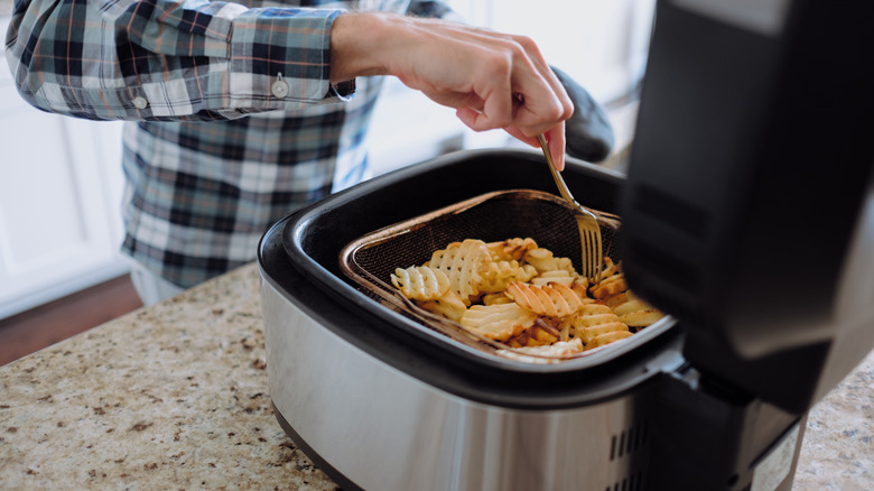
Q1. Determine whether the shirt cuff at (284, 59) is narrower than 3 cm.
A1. No.

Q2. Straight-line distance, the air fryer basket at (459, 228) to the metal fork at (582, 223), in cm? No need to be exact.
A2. About 10 cm.

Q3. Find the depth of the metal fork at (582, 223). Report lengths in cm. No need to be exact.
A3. About 87 cm.

